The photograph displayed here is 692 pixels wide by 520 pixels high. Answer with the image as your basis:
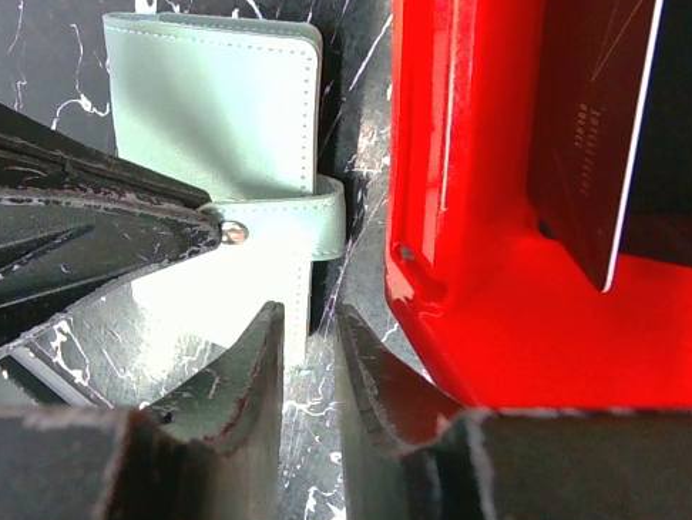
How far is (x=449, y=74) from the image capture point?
9.6cm

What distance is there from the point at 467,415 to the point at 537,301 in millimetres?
81

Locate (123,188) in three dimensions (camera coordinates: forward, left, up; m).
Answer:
(0.135, 0.055, 0.018)

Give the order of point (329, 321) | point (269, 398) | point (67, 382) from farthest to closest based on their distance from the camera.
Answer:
point (67, 382)
point (329, 321)
point (269, 398)

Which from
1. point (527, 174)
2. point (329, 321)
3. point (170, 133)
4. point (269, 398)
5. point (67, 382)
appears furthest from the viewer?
point (67, 382)

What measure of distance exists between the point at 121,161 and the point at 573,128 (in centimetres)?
10.5

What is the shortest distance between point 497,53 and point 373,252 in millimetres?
81

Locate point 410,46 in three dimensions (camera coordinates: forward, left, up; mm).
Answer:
(106, -12, 41)

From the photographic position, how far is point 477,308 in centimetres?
11.2

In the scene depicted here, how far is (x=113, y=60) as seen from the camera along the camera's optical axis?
16.9cm

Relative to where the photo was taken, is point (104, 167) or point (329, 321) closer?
point (104, 167)

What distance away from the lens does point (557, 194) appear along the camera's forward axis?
0.361ft

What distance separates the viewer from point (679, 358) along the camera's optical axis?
99 mm

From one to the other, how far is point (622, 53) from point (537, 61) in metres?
0.029

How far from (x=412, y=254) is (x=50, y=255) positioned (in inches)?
3.46

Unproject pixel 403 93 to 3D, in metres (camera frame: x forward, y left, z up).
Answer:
(0.111, -0.011, 0.033)

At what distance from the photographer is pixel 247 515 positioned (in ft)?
0.207

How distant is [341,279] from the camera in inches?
7.08

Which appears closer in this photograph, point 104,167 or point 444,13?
point 444,13

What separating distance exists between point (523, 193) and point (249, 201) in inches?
2.81

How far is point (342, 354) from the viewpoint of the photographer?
0.357 ft

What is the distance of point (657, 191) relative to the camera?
0.126 m

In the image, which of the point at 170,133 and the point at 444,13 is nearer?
the point at 444,13
